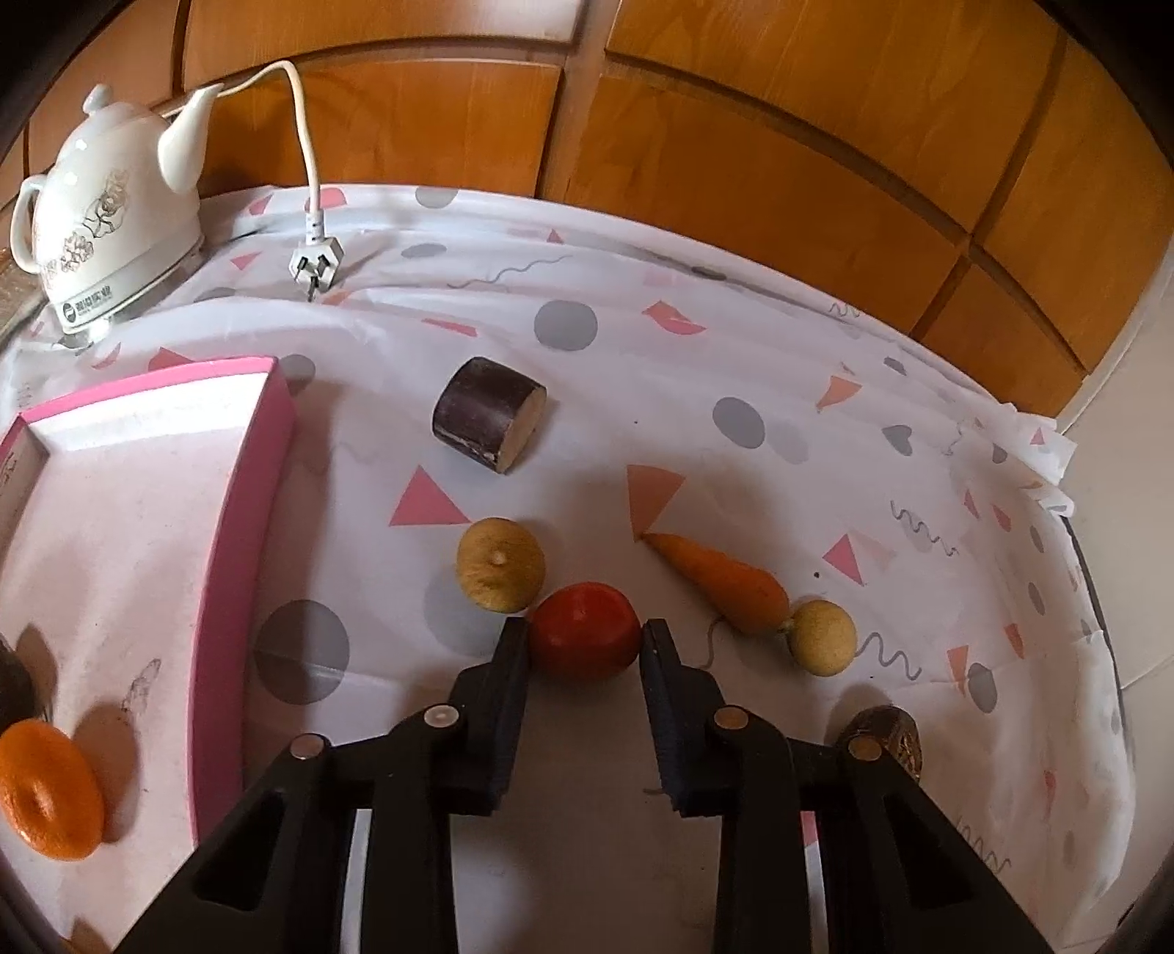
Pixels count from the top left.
- Which direction should the orange carrot be nudged, left or right, to bring it sideways toward the yellow round fruit at (501,563) in the picture?
- left
- If the camera pans right, does the pink box at (243,514) leave the frame earlier or later than whatever is at the centre right now?
- earlier
- Trimming a strip off just one side edge, which side, right or left, would you crop to cut out the orange carrot but keep the yellow round fruit at (501,563)?
- right
- Would the pale round fruit at (824,637) survive a crop that discards the right half of the image?
- no
